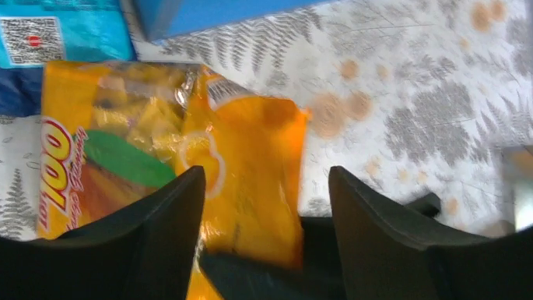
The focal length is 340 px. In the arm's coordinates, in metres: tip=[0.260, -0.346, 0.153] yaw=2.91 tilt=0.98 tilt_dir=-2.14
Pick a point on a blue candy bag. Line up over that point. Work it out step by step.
Blue candy bag: at (32, 13)
Spot straight below the gripper: (193, 153)
Offset right in the image ~ -0.106 m
Offset up in the image ~ 0.087 m
Image right, in the arm's axes = (cos(yaw), sin(yaw)) = (cos(2.91), sin(2.91)) = (-0.973, 0.230)
Image up, in the arm's axes = (-sin(yaw), cos(yaw)) = (-0.230, -0.973)
Move = offset right * image right + offset up * image up = -0.106 * (-0.973, 0.230) + 0.087 * (-0.230, -0.973) = (0.083, -0.109) m
New position = tip + move = (0.260, -0.346) + (0.083, -0.109) = (0.343, -0.455) m
Distance to move = sqrt(0.083**2 + (-0.109)**2) = 0.137 m
Lined up before moving (within 0.02 m)? 0.137 >= 0.02, so no
